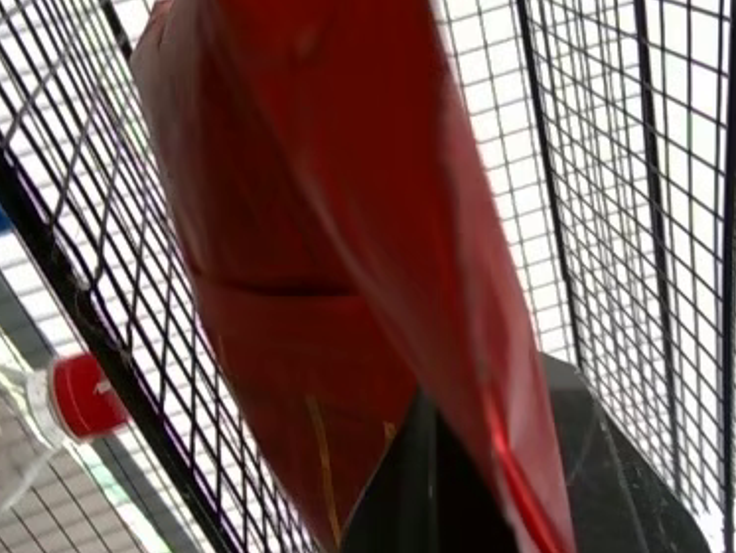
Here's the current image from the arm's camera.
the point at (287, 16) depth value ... 7.5 cm
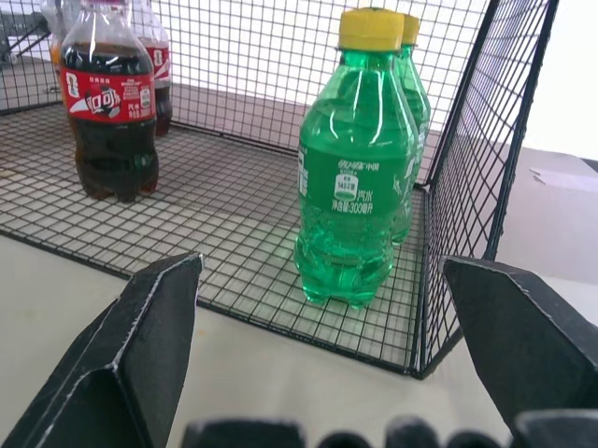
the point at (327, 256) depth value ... 20.9 cm
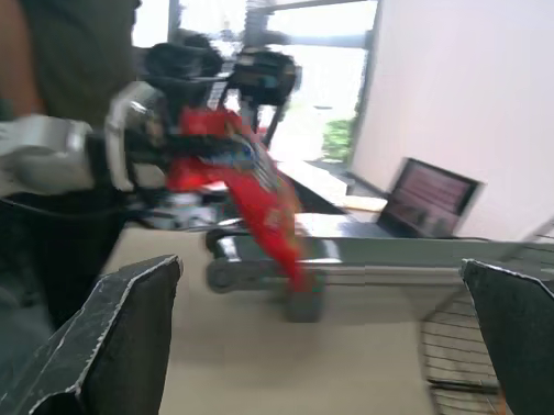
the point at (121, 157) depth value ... 36.9 cm
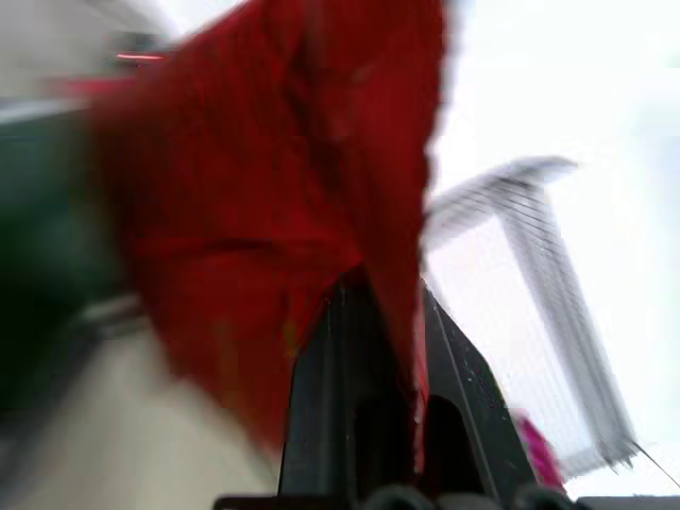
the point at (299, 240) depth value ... 9.8 cm
